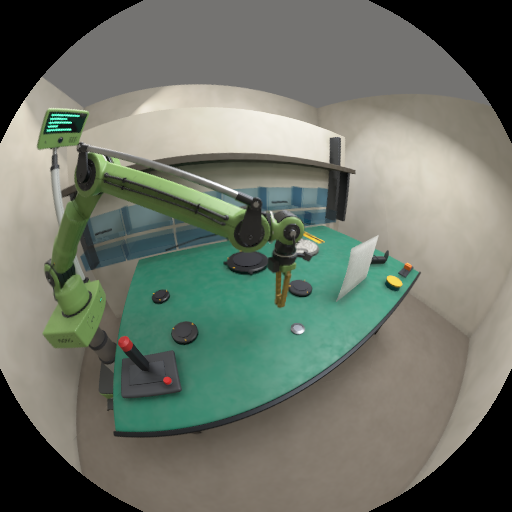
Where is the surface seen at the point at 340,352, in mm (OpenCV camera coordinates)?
(301, 343, 479)

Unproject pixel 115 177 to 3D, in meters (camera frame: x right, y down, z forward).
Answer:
(-0.318, -0.178, 0.257)

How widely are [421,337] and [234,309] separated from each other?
201.5cm

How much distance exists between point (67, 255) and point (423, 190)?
301.0 centimetres

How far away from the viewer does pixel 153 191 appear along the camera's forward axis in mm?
299

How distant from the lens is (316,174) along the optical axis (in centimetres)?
178.6

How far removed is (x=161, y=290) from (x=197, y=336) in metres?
0.365

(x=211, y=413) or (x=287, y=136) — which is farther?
(x=287, y=136)

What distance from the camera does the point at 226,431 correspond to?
0.631 meters

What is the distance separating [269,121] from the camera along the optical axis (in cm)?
128.8

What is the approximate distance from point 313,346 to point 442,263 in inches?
87.94

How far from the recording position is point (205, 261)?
1084mm

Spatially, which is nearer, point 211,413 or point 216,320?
point 211,413

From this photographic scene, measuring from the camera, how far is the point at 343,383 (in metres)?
0.890

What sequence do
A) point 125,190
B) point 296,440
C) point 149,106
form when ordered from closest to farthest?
point 125,190 < point 296,440 < point 149,106

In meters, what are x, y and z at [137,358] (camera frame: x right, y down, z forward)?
(-0.344, 0.297, 0.339)

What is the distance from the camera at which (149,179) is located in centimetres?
29.7

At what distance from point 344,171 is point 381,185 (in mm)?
749

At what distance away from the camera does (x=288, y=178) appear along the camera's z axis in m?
1.657

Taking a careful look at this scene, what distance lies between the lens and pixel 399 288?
2.380ft

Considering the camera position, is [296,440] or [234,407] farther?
[296,440]

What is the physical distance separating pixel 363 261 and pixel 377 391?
1084mm

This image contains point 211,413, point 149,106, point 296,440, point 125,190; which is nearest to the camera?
point 125,190
